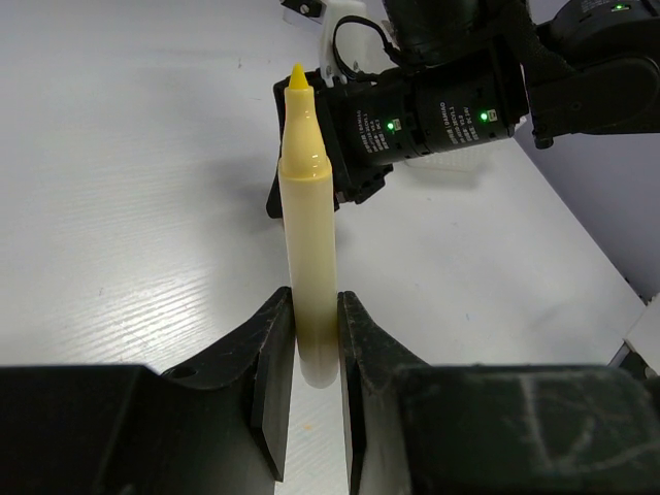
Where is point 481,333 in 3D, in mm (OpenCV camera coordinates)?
(152, 83, 413)

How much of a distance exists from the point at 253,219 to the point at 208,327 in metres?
0.107

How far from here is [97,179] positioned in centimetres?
30.5

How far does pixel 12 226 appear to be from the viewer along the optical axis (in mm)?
261

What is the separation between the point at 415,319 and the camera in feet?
1.254

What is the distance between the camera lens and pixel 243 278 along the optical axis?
0.320m

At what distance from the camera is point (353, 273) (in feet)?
1.228

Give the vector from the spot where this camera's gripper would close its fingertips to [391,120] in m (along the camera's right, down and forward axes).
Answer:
(0.043, -0.102, 0.110)

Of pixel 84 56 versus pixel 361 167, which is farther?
pixel 84 56

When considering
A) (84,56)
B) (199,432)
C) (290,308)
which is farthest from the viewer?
(84,56)

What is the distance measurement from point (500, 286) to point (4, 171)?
18.67 inches

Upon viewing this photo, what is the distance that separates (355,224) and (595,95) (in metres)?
0.244

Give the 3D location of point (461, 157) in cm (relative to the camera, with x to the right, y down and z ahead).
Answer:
(16.6, -12.4, 52.1)

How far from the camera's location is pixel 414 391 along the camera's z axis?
33mm

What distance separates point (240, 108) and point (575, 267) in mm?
500

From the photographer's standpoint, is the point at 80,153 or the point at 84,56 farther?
the point at 84,56

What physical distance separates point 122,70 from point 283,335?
378 millimetres

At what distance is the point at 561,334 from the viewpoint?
476mm

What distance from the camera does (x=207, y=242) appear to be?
12.63 inches

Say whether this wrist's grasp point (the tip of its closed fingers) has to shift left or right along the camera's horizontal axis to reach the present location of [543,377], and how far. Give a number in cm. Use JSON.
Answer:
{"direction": "right", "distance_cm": 2.4}

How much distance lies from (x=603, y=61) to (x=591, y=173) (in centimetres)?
57.4

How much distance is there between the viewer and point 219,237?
0.328 metres

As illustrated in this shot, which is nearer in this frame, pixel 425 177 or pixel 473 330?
pixel 473 330

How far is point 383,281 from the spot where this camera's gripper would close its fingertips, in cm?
24.4

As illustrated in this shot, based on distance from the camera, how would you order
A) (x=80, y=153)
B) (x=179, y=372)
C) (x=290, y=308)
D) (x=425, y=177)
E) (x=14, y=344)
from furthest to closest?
(x=425, y=177), (x=80, y=153), (x=14, y=344), (x=290, y=308), (x=179, y=372)

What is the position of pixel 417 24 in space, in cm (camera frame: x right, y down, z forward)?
(4.4, -11.9, 20.9)

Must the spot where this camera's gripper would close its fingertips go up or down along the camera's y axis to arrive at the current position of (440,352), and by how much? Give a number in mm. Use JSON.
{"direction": "down", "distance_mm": 76}
